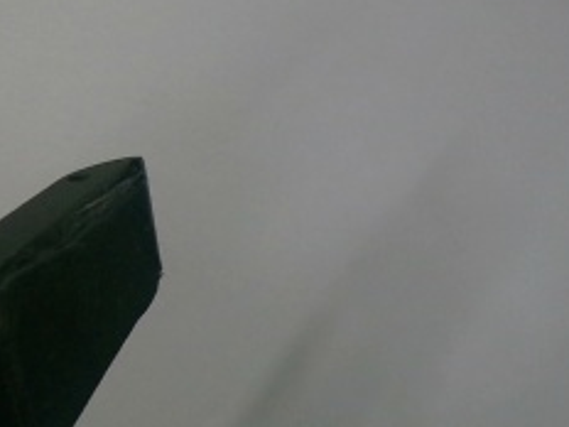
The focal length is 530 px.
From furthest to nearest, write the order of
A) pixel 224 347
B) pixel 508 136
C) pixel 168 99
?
pixel 168 99
pixel 508 136
pixel 224 347

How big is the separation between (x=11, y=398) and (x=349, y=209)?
125 millimetres

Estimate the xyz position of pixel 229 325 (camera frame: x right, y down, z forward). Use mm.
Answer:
(-16, 33, 167)

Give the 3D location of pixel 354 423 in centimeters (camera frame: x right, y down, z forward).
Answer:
(2.0, 5.9, 15.0)

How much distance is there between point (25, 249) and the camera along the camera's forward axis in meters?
0.070

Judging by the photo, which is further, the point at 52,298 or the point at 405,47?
the point at 405,47

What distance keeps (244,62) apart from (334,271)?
0.303ft

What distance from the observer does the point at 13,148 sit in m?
0.203

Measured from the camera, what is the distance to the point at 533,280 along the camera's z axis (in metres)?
0.161

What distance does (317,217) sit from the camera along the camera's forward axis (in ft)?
0.587

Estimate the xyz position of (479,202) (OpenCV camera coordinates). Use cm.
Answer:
(6.7, -0.4, 17.5)

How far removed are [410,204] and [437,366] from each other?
0.054m

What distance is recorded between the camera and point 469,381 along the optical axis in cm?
15.1

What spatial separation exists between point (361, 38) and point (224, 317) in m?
0.121

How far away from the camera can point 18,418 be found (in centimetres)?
6.9

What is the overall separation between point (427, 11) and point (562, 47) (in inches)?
2.29

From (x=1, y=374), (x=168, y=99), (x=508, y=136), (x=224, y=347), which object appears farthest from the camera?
(x=168, y=99)

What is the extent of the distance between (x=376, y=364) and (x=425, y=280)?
1.19 inches

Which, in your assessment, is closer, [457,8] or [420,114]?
[420,114]

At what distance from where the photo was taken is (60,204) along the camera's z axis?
0.081 metres

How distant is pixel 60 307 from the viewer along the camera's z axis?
7.4cm

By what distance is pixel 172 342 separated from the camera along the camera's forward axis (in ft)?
0.546
